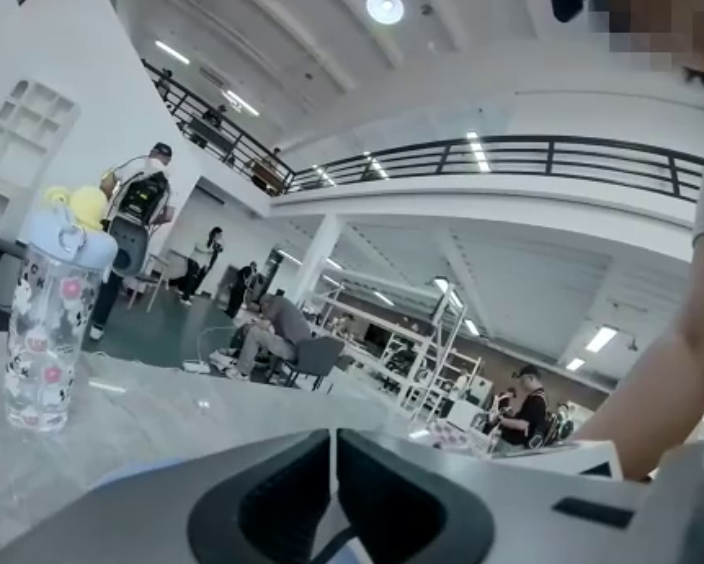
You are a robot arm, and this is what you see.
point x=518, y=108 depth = 2.74 meters
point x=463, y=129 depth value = 5.24 meters
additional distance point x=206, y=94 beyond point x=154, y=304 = 2.92 meters
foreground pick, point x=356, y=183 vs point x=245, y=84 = point x=356, y=183
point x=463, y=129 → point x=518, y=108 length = 2.80 meters
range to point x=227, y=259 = 5.65 meters
